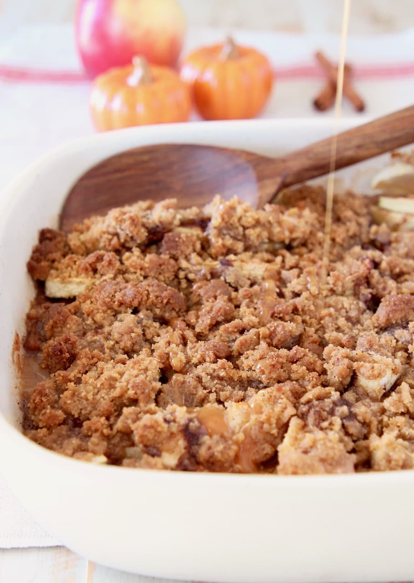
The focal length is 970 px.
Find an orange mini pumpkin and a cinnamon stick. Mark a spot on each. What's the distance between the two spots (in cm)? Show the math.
Orange mini pumpkin: pixel (138, 96), depth: about 63.3 cm
Cinnamon stick: pixel (346, 81), depth: about 68.9 cm
Offset across the image: about 14.6 cm
Depth offset = 68.9 - 63.3 = 5.6 cm
Total distance = sqrt(offset across the image^2 + depth offset^2) = sqrt(14.6^2 + 5.6^2) = 15.6 cm
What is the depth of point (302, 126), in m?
0.549
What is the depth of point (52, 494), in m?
0.407
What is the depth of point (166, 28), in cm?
68.6
